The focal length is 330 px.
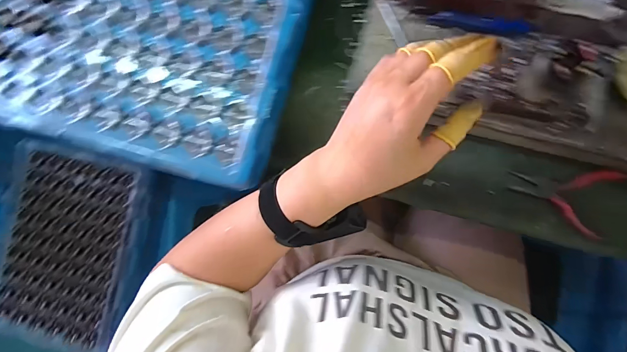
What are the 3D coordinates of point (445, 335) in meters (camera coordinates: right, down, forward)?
(0.106, 0.129, 0.268)

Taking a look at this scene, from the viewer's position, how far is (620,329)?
521mm

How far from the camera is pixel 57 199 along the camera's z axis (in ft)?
2.09

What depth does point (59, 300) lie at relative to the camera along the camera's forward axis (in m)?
0.62

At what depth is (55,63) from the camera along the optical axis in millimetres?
378

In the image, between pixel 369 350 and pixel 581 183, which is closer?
pixel 369 350

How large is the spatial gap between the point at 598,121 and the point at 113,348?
456mm

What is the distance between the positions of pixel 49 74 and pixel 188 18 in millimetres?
179

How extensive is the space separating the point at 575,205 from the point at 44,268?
33.71 inches

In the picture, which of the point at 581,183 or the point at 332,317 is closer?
the point at 332,317

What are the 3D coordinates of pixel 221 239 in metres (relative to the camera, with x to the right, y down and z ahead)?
(-0.083, 0.058, 0.297)

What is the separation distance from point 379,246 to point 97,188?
0.53 metres

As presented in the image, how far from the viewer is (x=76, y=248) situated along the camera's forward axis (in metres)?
0.63

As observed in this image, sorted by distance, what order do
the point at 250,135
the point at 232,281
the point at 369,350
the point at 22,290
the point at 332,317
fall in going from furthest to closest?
1. the point at 22,290
2. the point at 250,135
3. the point at 232,281
4. the point at 332,317
5. the point at 369,350

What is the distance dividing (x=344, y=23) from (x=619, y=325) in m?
0.61

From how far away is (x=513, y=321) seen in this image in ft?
0.94

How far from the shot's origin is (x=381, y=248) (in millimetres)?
517

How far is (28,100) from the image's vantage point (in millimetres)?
384

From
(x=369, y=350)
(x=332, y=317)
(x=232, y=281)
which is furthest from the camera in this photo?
(x=232, y=281)

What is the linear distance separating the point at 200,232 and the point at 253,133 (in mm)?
112

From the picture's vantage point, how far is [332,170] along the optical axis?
25.4 cm

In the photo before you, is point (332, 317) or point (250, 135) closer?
point (332, 317)

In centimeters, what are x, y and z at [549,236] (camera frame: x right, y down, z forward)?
(24.6, 6.4, 35.2)
